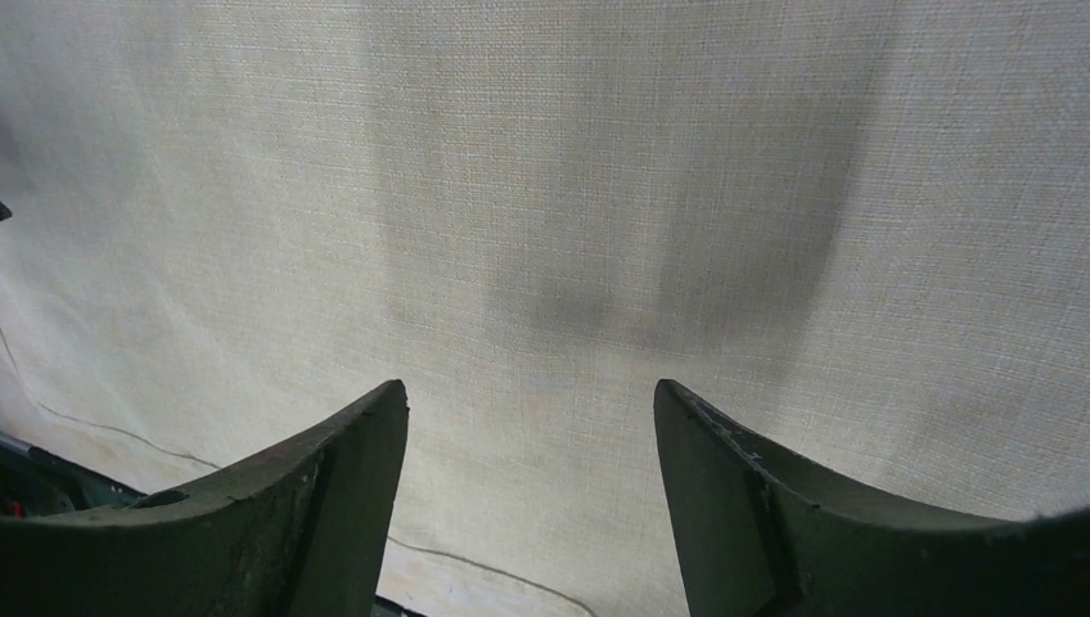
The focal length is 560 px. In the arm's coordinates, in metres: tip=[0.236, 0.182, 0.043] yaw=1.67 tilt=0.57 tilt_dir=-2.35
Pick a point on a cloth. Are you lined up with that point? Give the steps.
Cloth: pixel (527, 205)
Going straight down, the gripper lands at: (568, 340)
Offset right in the image ≈ -0.013 m
Offset up in the image ≈ 0.042 m
Image right, in the arm's axes = (cos(yaw), sin(yaw)) = (cos(1.67), sin(1.67)) = (-0.099, 0.995)
Image up, in the arm's axes = (-sin(yaw), cos(yaw)) = (-0.995, -0.099)
Move = offset right × image right + offset up × image up = -0.013 × (-0.099, 0.995) + 0.042 × (-0.995, -0.099) = (-0.041, -0.017) m
New position = tip + move = (0.236, 0.182) + (-0.041, -0.017) = (0.195, 0.165) m
Distance to move = √((-0.041)² + (-0.017)²) = 0.044 m
Lined up (within 0.02 m)? 0.044 ≥ 0.02, so no
